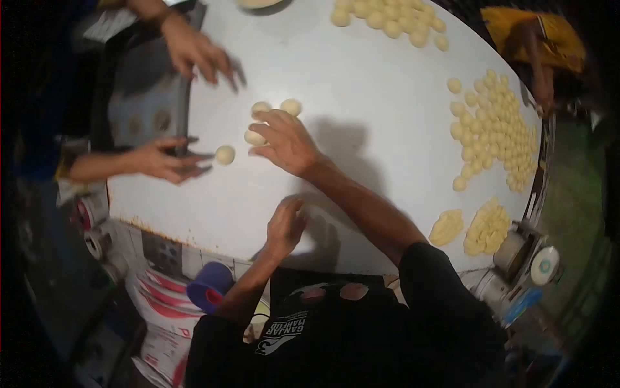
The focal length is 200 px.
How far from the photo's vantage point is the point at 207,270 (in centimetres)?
134.7

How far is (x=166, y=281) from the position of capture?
1.229m

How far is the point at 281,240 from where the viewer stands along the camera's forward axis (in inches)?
16.71

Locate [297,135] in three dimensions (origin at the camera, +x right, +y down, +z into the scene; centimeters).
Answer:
(-3.3, -10.0, 34.7)

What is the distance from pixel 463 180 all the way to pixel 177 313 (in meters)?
1.630

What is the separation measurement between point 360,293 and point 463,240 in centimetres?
59.5

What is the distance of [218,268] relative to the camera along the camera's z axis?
140.5cm

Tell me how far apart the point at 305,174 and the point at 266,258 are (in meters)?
0.224

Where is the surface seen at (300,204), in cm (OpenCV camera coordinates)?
(-3.4, 2.9, 44.1)

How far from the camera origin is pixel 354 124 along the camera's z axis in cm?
47.2

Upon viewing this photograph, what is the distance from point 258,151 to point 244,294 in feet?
0.990

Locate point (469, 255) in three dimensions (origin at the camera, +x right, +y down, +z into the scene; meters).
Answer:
(0.682, 0.288, 0.650)

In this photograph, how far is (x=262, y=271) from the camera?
1.361 ft

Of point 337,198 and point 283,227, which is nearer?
point 337,198

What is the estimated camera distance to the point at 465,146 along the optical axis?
49.6 cm

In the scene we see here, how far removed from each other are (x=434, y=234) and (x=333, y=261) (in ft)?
1.158

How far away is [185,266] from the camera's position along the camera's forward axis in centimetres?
136.3

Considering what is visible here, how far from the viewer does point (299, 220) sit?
0.433 m

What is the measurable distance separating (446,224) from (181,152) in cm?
81.7
